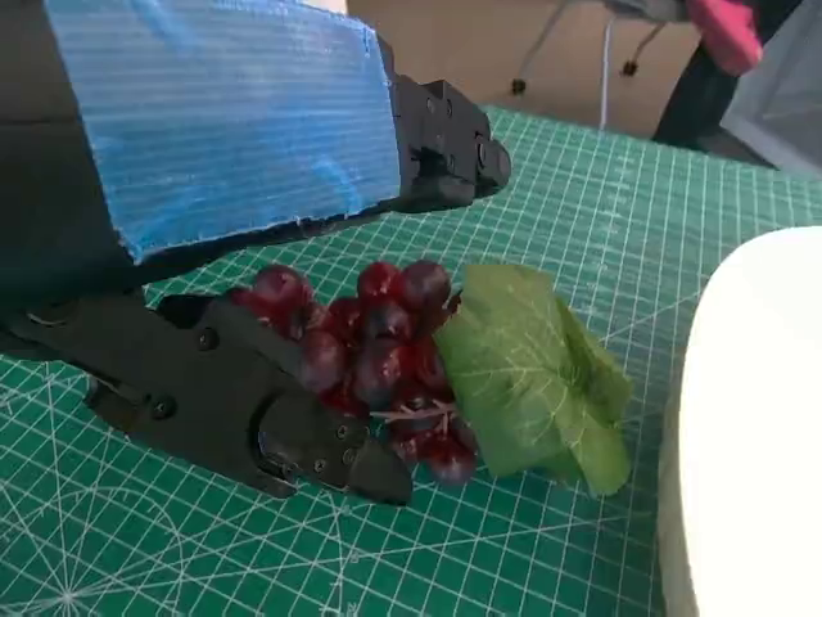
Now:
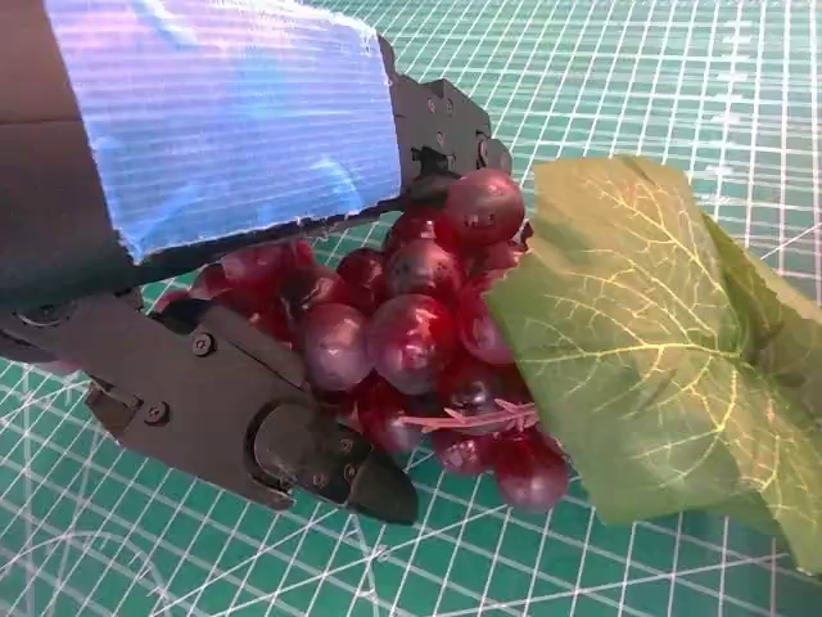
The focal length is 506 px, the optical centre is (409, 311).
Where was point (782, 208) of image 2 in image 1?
[636, 299]
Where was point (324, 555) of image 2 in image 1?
[302, 512]
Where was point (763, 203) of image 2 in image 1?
[624, 294]
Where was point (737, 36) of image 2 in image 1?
[624, 168]
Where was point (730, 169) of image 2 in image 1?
[606, 266]
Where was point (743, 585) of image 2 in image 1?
[579, 536]
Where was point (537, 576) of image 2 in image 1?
[452, 528]
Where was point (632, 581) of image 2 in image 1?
[513, 533]
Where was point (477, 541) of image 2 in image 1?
[413, 505]
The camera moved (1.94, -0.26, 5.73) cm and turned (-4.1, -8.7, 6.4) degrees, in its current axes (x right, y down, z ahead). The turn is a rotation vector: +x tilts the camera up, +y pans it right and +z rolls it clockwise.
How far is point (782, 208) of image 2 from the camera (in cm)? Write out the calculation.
Same point in image 1: (636, 299)
Lens distortion: small
With the camera's turn undone = (636, 299) rotated by (4.1, 8.7, -6.4) degrees = (732, 228)
Disparity in x = 732 − 782 = -50 px
Pixels from centre = 732 − 409 = 323 px
Depth = (focal length × move right − pixels from centre × move ahead) / disparity = (506 × 1.94 − 323 × 5.73) / (-50) = (981.64 − 1850.79) / (-50) = -869.15 / (-50) = 17.4 cm
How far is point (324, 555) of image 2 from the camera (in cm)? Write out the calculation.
Same point in image 1: (302, 512)
Lens distortion: small
With the camera's turn undone = (302, 512) rotated by (4.1, 8.7, -6.4) degrees = (402, 474)
Disparity in y = 474 − 555 = -81 px
Pixels from centre = 474 − 311 = 163 px
Depth = (focal length × move down − pixels from centre × move ahead) / disparity = (506 × (-0.26) − 163 × 5.73) / (-81) = (-131.56 − 933.99) / (-81) = -1065.55 / (-81) = 13.2 cm
